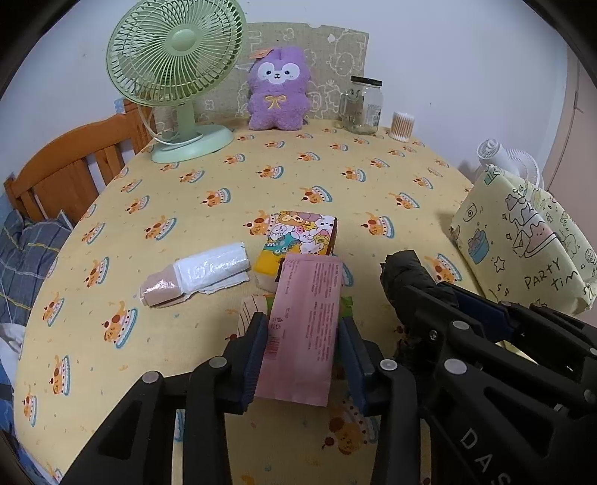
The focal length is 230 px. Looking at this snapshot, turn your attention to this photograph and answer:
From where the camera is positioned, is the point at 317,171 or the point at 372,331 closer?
the point at 372,331

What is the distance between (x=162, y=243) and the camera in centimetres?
19.9

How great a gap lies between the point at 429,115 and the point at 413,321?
71.4cm

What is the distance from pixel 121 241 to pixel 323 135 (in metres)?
0.41

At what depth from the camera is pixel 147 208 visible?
0.778 ft

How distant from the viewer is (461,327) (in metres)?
0.07

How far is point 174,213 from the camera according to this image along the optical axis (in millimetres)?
231

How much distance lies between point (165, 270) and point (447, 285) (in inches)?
7.57

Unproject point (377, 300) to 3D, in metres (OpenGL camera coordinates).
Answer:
(0.059, -0.031, -0.169)

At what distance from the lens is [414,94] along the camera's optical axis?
18.40 inches

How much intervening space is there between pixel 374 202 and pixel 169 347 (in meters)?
0.26

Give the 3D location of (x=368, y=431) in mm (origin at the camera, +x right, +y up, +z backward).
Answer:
(40, -101, -104)

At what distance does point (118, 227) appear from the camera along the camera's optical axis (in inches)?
8.41

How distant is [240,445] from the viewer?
0.315 feet

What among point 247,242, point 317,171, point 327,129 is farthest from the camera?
point 327,129

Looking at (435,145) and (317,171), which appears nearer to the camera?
(317,171)

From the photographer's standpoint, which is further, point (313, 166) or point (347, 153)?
point (347, 153)

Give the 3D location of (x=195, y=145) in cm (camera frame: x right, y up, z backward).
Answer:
(-18.7, 20.5, -34.1)

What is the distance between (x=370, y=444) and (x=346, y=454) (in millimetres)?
16

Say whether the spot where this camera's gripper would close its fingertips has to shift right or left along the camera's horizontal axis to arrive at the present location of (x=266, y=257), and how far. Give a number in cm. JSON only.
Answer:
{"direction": "left", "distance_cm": 2.3}

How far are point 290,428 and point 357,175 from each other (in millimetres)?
308

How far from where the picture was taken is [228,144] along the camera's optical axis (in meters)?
0.38

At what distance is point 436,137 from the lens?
0.57m

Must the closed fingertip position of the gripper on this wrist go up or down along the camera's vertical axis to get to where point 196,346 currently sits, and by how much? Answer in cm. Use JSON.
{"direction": "down", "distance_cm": 2.3}

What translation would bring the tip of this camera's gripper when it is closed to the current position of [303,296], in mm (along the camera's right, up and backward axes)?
(2, 15, -1)

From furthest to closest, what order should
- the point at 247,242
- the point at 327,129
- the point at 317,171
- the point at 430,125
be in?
the point at 430,125 → the point at 327,129 → the point at 317,171 → the point at 247,242

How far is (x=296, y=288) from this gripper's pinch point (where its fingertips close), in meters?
0.02
